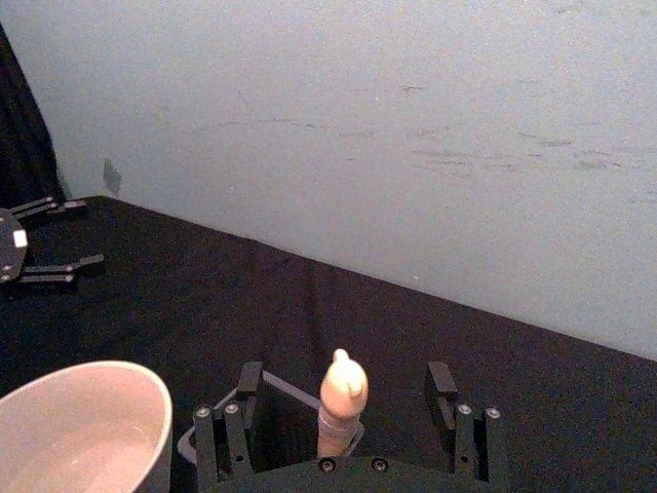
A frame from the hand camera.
Query: At what distance from the camera does the surface at (623, 425) appear?
Result: It's 30.6 cm away.
Query: Say the depth of the surface at (473, 235).
Result: Its depth is about 40.8 cm.
Query: Does the surface at (534, 343) sit beyond the 16 cm mark from the camera? (Y/N)
Result: Y.
Query: Compare the depth of the surface at (53, 76) and the surface at (488, 449); which is closer to the camera?
Result: The surface at (488, 449), by the look of it.
